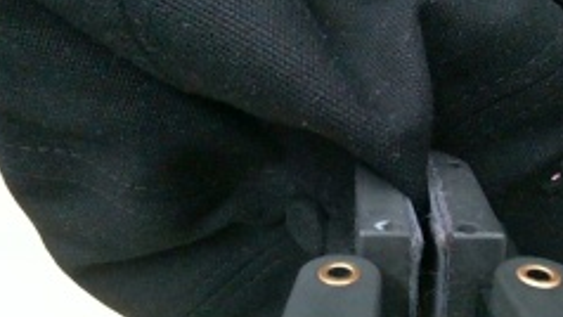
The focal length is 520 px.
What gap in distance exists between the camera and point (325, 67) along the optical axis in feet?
0.276

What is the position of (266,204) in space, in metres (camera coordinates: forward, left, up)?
(0.122, 0.003, -0.011)

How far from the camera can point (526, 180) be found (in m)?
0.103

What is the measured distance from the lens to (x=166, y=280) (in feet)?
0.438

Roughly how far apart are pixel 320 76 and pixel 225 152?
0.037 meters

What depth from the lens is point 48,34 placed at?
0.320ft

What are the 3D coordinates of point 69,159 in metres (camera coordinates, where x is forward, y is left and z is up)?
(0.116, 0.044, 0.000)

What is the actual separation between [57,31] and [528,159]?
9.2 cm

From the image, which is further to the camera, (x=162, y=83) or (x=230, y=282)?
(x=230, y=282)

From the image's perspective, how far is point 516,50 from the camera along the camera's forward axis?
8.6 centimetres

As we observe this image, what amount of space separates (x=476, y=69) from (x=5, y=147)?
0.316 feet

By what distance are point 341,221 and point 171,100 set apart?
0.134 ft

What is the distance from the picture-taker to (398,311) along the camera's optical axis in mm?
77

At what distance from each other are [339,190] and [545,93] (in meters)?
0.043

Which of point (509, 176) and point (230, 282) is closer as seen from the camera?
point (509, 176)

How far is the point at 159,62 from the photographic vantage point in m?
0.092

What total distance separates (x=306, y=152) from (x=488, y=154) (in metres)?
0.037

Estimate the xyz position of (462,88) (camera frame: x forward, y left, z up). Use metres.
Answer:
(0.091, -0.033, 0.013)

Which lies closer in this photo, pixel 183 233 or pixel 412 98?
pixel 412 98

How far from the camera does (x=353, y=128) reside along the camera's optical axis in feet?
0.281

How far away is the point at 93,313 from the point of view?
12.19 inches
